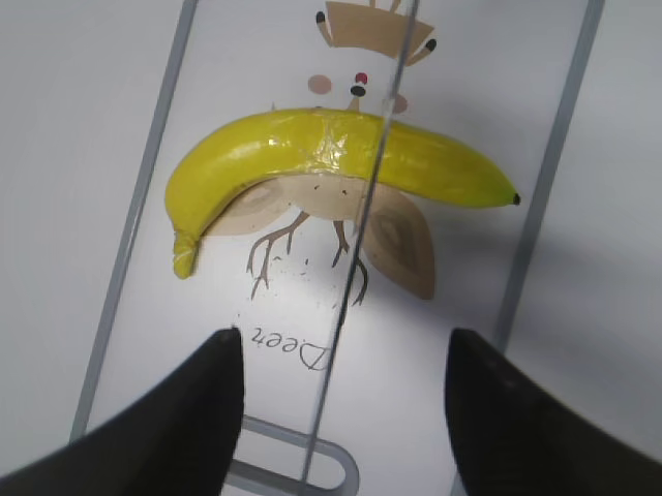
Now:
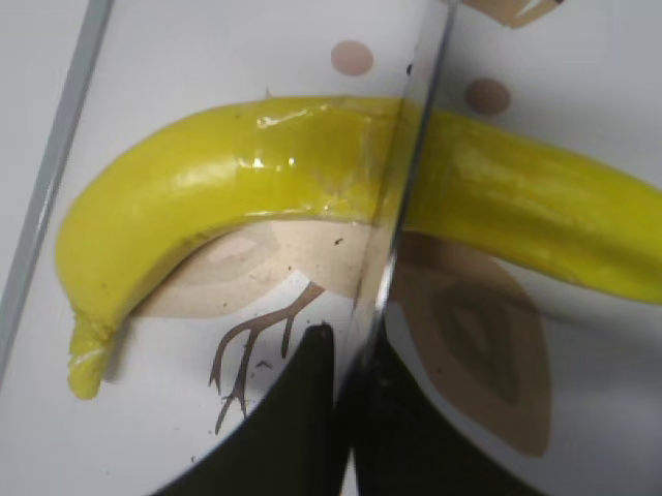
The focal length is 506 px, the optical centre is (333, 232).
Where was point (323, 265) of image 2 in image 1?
[308, 200]
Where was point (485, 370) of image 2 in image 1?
[399, 254]
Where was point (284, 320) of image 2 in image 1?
[288, 233]
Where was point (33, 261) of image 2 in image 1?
[140, 207]
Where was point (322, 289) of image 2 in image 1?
[308, 215]
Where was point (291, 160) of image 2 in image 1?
[288, 142]
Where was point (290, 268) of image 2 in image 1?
[289, 203]
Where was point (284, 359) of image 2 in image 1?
[289, 255]
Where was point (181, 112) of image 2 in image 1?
[224, 117]
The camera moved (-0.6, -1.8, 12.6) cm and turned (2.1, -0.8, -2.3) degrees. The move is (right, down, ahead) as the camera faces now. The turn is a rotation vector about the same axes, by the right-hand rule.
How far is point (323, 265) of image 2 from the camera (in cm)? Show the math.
Match in image 1: (308, 200)
Lens distortion: small
With the camera's turn undone = (308, 200) rotated by (-2.1, 0.8, 2.3) degrees = (316, 218)
Shift in y = 218 − 265 = -47 px
Pixels from centre = 218 − 232 = -14 px
Depth = (focal length × move down − pixels from centre × move ahead) ÷ shift = (506 × (-1.8) − (-14) × 12.6) ÷ (-47) = (-910.8 − (-176.4)) ÷ (-47) = -734.4 ÷ (-47) = 15.6 cm
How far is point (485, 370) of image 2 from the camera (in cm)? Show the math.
Match in image 1: (399, 254)
Lens distortion: small
With the camera's turn undone = (399, 254) rotated by (-2.1, 0.8, 2.3) degrees = (405, 275)
Shift in y = 275 − 370 = -95 px
Pixels from centre = 275 − 232 = 43 px
Depth = (focal length × move down − pixels from centre × move ahead) ÷ shift = (506 × (-1.8) − 43 × 12.6) ÷ (-95) = (-910.8 − 541.8) ÷ (-95) = -1452.6 ÷ (-95) = 15.3 cm
